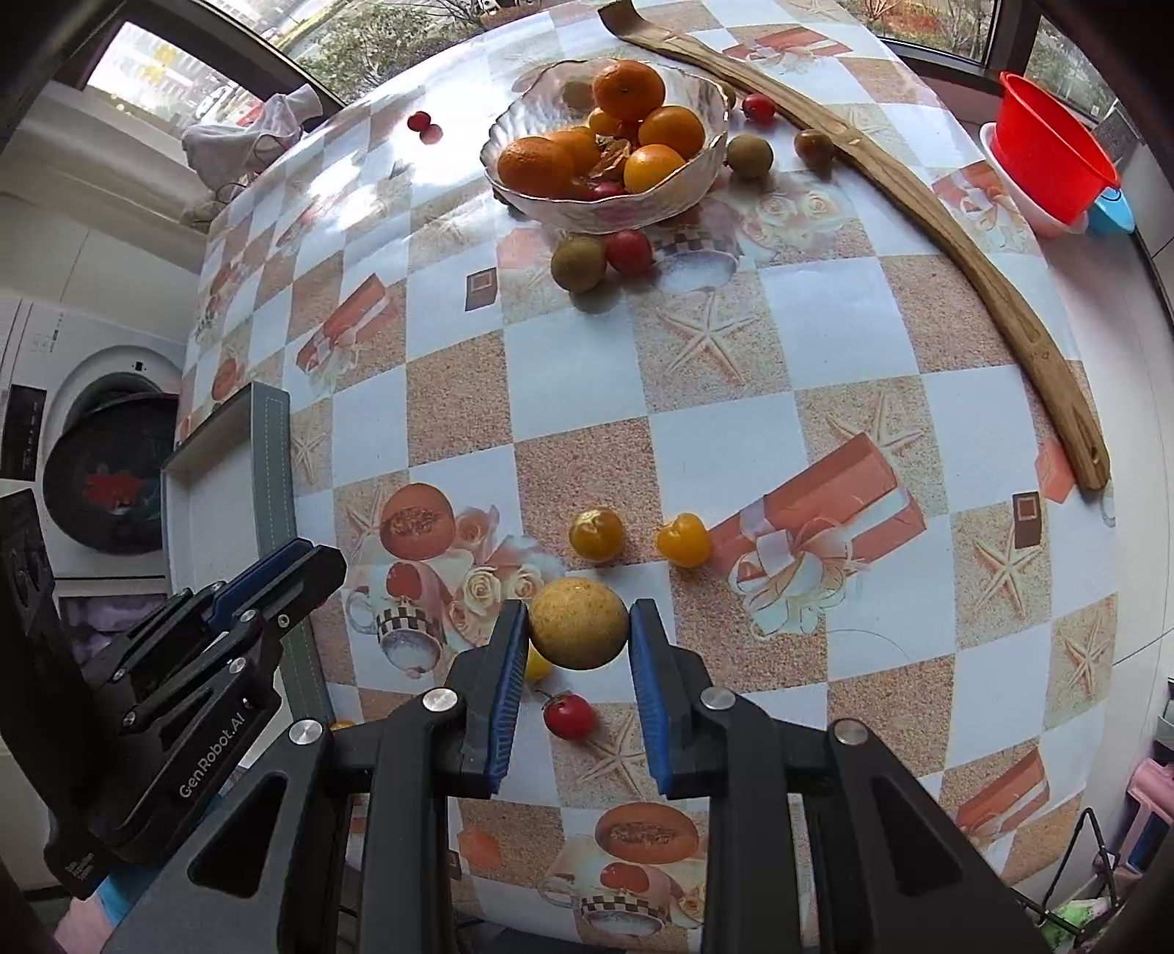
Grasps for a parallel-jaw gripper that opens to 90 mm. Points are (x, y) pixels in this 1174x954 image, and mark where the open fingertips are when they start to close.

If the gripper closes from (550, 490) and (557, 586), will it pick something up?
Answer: No

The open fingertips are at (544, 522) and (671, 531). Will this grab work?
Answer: No

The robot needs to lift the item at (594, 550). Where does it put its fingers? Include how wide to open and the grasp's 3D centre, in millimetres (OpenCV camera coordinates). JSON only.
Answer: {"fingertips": [[601, 485], [607, 586]], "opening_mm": 44, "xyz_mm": [12, 15, 196]}

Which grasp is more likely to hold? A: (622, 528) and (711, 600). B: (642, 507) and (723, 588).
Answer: B

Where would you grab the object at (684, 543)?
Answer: [[668, 493], [701, 589]]

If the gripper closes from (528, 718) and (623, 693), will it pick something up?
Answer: Yes

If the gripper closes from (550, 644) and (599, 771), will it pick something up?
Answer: No

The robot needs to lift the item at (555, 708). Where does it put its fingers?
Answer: [[525, 708], [627, 711]]

